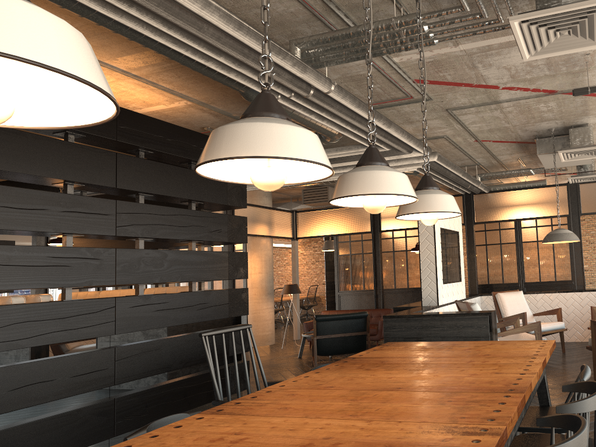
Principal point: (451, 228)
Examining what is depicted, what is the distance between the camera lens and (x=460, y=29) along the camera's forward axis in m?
3.31

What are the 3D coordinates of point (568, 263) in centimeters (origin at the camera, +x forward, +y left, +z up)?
(973, -236, -71)

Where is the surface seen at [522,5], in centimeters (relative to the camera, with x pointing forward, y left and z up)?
(343, -50, 158)

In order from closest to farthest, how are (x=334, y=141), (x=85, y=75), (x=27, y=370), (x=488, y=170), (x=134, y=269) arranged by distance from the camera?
(x=85, y=75) → (x=27, y=370) → (x=134, y=269) → (x=334, y=141) → (x=488, y=170)

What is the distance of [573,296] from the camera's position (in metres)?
7.92

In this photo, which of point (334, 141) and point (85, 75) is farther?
point (334, 141)

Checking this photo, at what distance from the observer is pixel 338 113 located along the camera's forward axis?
428 cm

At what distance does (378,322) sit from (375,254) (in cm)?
152

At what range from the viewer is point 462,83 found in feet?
15.7

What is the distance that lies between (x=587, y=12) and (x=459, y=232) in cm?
472

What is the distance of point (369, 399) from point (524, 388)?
592 mm

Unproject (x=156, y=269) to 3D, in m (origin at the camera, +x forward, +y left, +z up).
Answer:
(4.17, 2.54, -0.36)

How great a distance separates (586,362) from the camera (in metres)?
6.19

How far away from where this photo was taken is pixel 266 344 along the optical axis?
9.53m

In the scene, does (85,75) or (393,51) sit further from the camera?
(393,51)

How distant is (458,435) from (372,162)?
1.06m

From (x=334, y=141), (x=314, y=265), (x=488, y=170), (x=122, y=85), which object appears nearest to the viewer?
(x=122, y=85)

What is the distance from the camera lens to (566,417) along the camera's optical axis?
1.74 m

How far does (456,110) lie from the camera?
5.61 m

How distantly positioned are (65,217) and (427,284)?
150 inches

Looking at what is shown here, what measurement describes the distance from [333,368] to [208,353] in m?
0.60

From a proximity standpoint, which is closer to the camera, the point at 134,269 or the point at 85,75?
the point at 85,75

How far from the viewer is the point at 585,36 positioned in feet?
10.3
